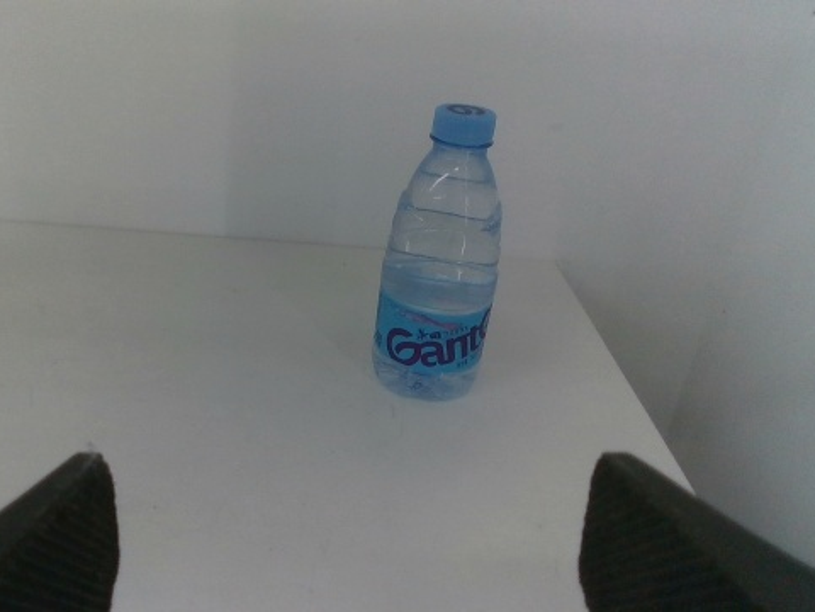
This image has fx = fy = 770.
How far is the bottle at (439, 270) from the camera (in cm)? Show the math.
Actual size ≈ 16.3 cm
Edge pixels: (424, 398), (460, 103)
Size in the image = √((460 − 424)² + (398 − 103)²) = 297 px
Depth = focal length × actual size / size in the image = 770 × 16.3 / 297 = 42.3 cm
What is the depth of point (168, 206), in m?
0.619
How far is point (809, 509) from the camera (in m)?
0.491
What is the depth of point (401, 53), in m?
0.558
